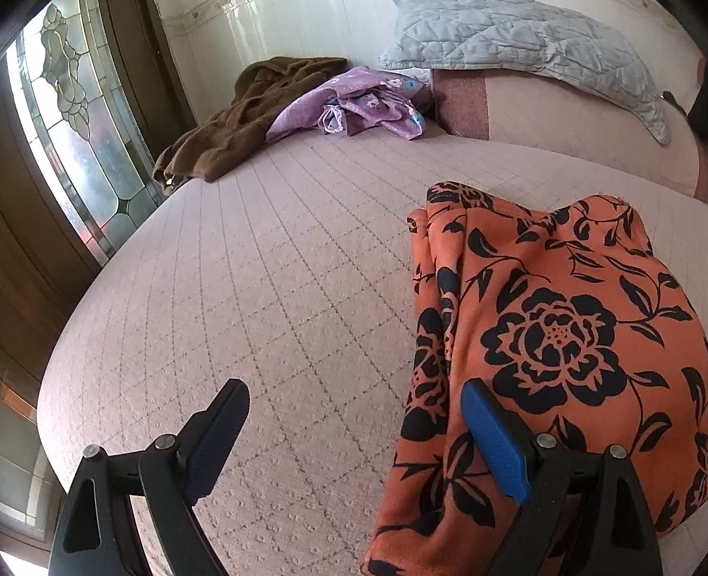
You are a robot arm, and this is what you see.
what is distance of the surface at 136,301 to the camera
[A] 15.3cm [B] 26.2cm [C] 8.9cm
B

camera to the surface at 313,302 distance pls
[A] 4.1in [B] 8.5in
B

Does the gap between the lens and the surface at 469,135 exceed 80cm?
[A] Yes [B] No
B

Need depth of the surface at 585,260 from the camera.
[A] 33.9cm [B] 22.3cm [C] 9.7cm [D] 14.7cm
D

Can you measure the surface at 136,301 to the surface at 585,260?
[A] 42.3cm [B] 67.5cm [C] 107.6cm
A

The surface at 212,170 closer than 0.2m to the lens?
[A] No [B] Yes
A

